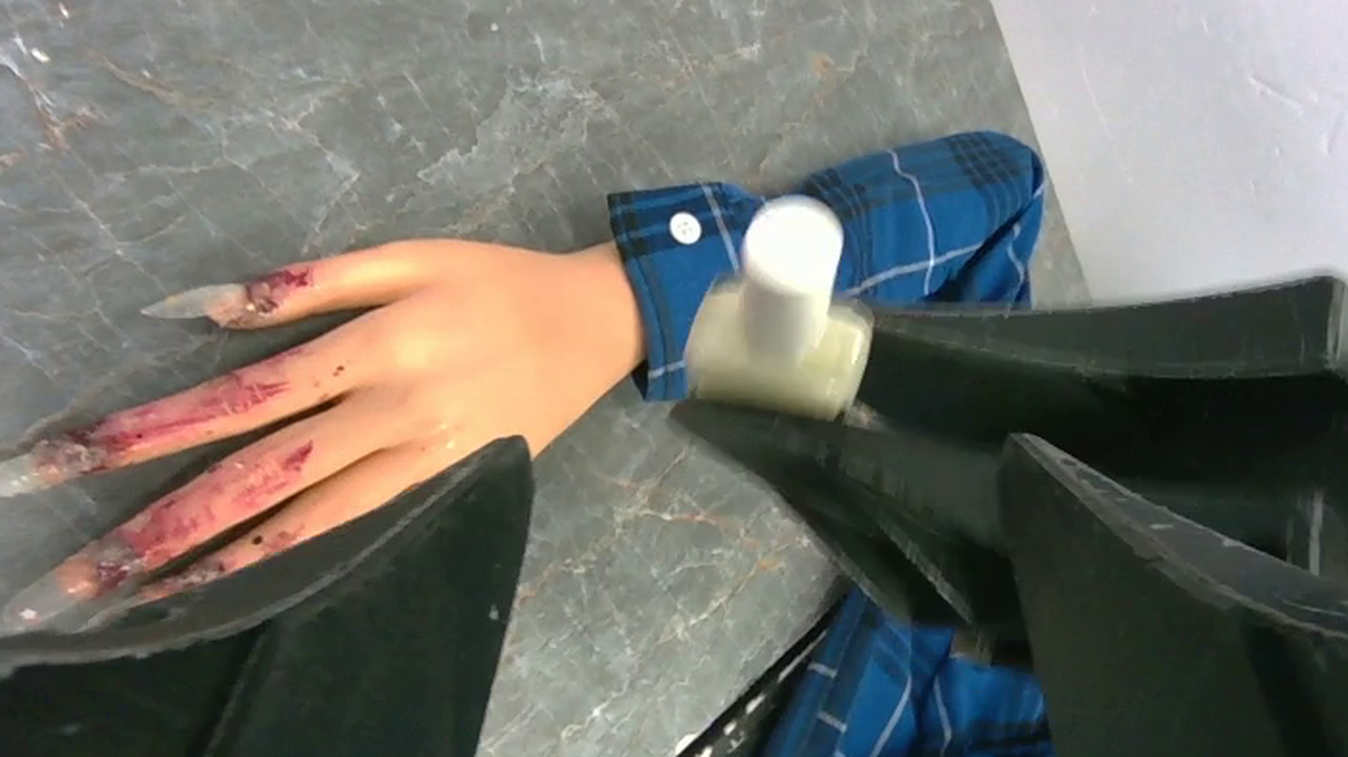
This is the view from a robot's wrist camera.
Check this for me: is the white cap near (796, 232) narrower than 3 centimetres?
yes
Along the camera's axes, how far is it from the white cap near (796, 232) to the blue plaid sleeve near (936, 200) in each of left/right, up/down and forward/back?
8.3 centimetres right, 6.5 centimetres up, 31.9 centimetres forward
